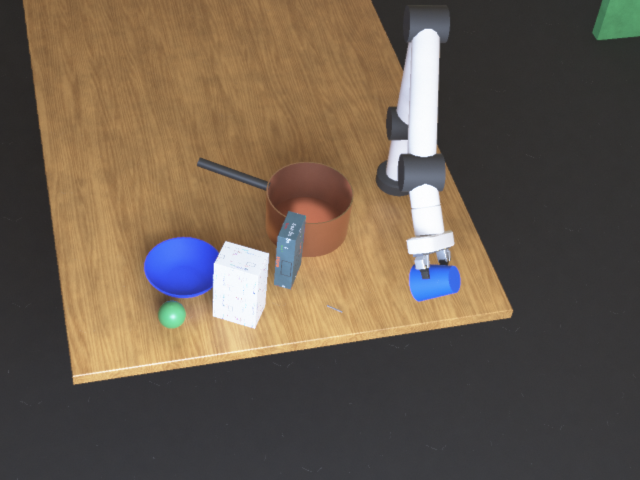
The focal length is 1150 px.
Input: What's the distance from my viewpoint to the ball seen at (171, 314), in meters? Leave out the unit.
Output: 2.44
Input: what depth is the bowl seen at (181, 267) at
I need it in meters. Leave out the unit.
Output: 2.59
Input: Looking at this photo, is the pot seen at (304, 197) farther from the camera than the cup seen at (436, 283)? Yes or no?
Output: yes
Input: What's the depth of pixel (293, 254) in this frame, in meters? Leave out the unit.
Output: 2.49
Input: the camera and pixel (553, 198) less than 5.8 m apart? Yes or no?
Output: yes
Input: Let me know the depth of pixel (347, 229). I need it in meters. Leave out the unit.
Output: 2.69
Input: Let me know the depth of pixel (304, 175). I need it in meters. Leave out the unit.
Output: 2.73
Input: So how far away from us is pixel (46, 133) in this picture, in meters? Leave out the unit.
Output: 2.86
